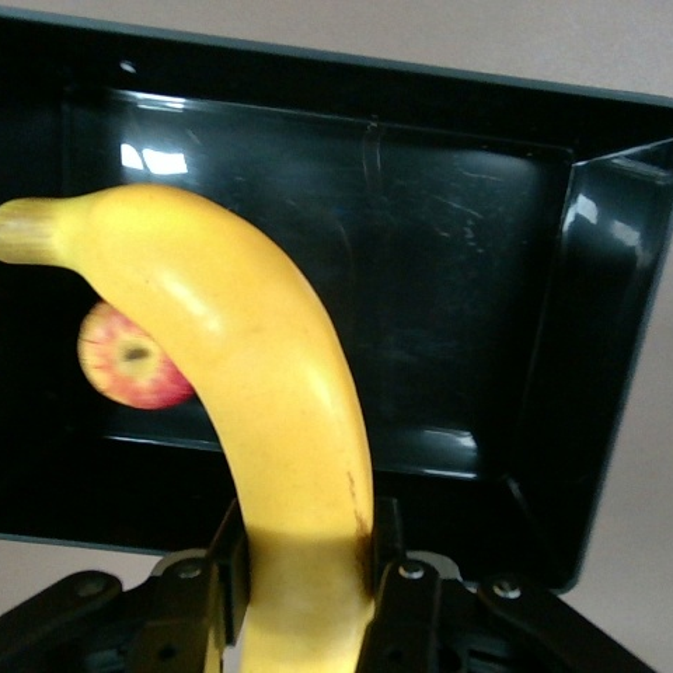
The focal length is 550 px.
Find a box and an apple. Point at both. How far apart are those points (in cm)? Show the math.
Box: pixel (476, 220), depth ≈ 32.7 cm
Apple: pixel (124, 363), depth ≈ 27.7 cm
Difference in the image plane ≈ 20.9 cm
Depth difference = 32.7 - 27.7 = 5.0 cm
Total distance = √(difference in the image plane² + depth difference²) = √(20.9² + 5.0²) = 21.5 cm
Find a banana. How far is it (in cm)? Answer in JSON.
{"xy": [189, 269], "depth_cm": 11.7}
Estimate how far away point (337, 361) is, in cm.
13.0
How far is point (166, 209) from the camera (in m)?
0.121
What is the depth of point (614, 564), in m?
0.393
